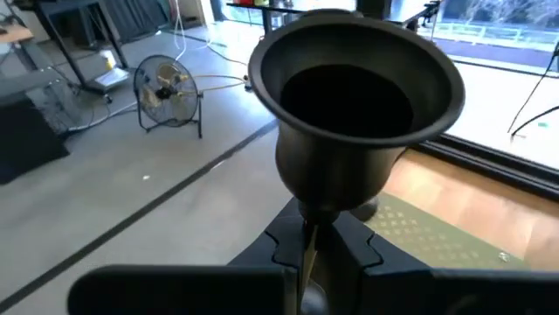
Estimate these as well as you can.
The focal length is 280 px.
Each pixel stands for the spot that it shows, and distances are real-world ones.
the spot at pixel (x=196, y=91) to the spot at pixel (x=38, y=93) straight line ... 4.2 feet
the spot at pixel (x=18, y=45) to the spot at pixel (x=217, y=158) straight line ... 5.9 feet
the spot at pixel (x=425, y=159) to the spot at pixel (x=39, y=294) straight line ... 5.7 feet
distance from camera to the spot at pixel (x=124, y=101) ... 9.2 feet
the spot at pixel (x=196, y=91) depth estimate ... 7.3 feet
deeper object, the spot at pixel (x=39, y=294) vs the spot at pixel (x=425, y=159) ... The spot at pixel (x=39, y=294)
the spot at pixel (x=18, y=45) depth (from camera) ... 7.1 feet
